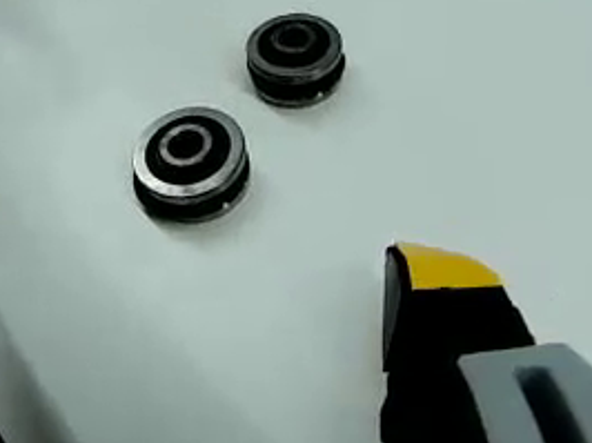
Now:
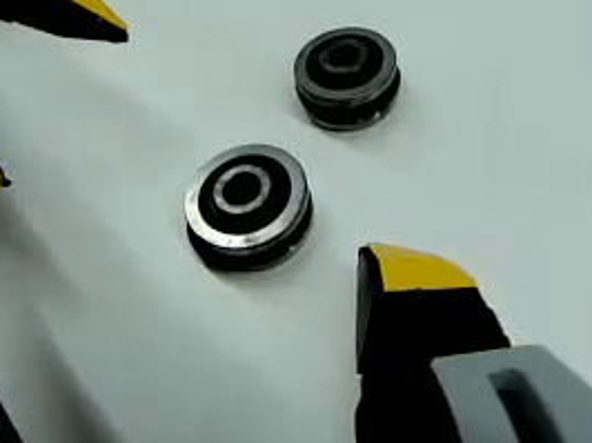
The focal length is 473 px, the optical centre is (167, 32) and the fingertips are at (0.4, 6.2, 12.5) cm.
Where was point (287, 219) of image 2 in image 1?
[224, 175]
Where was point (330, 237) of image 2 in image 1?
[266, 198]
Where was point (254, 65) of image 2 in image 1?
[208, 38]
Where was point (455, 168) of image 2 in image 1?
[387, 150]
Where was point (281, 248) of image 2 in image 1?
[217, 202]
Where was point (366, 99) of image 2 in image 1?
[309, 78]
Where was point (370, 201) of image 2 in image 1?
[309, 170]
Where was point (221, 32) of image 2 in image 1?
[182, 6]
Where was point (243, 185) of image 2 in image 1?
[187, 142]
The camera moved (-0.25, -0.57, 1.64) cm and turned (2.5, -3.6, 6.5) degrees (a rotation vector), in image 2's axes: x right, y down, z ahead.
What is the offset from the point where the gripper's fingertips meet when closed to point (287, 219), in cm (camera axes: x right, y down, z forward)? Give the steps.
Same point in image 1: (224, 175)
Lens distortion: too large to triangulate
Estimated depth ~ 13.3 cm
Right of the camera ~ 3.7 cm
Down from the camera ~ 5.7 cm
From the fingertips = (right, down, depth) - fingertips = (3.7, 5.7, 13.3) - (0.4, 6.2, 12.5) = (3.3, -0.5, 0.8) cm
Is that point where the fingertips would close? maybe
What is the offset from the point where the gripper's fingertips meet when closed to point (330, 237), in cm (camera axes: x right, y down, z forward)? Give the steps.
Same point in image 1: (266, 198)
Lens distortion: too large to triangulate
Estimated depth ~ 14.1 cm
Right of the camera ~ 5.5 cm
Down from the camera ~ 6.9 cm
From the fingertips = (right, down, depth) - fingertips = (5.5, 6.9, 14.1) - (0.4, 6.2, 12.5) = (5.1, 0.7, 1.6) cm
Is that point where the fingertips would close? no
